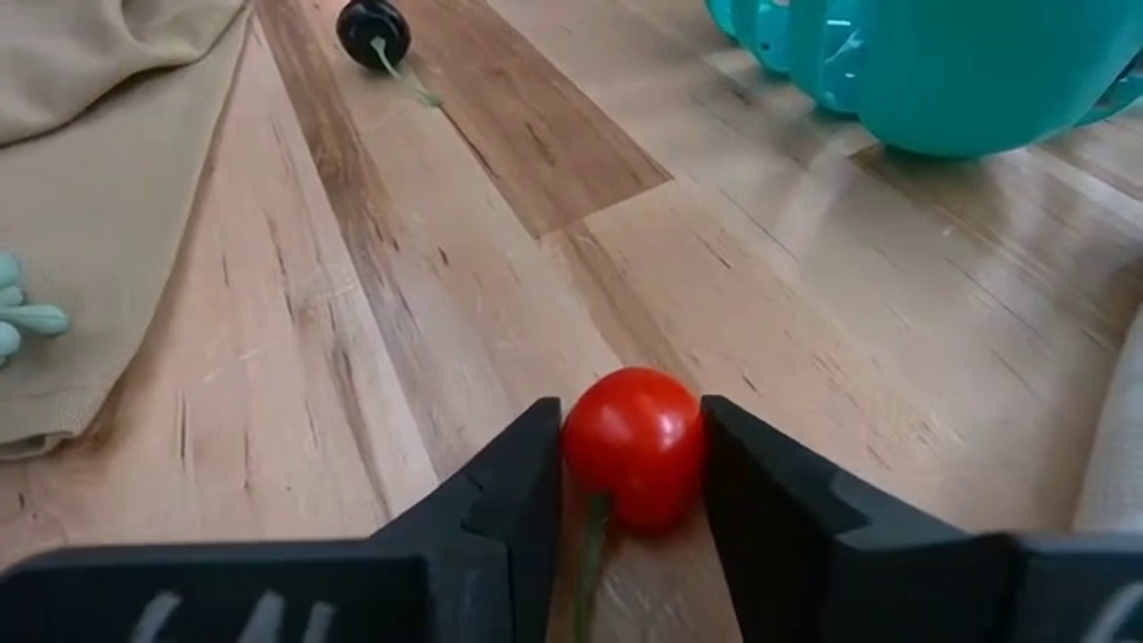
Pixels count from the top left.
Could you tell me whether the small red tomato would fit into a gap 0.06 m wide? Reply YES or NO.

YES.

